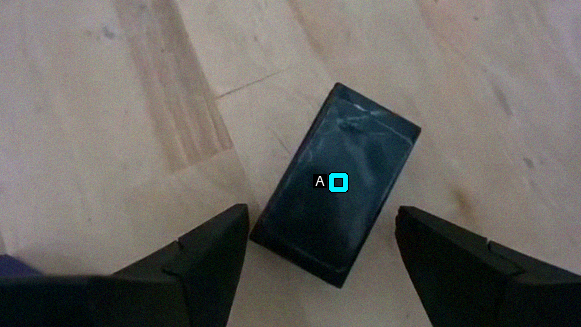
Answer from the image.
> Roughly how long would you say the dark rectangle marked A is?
I'd guess 59mm.
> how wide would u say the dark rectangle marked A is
Probably around 33mm.
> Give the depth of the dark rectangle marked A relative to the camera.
About 95mm.
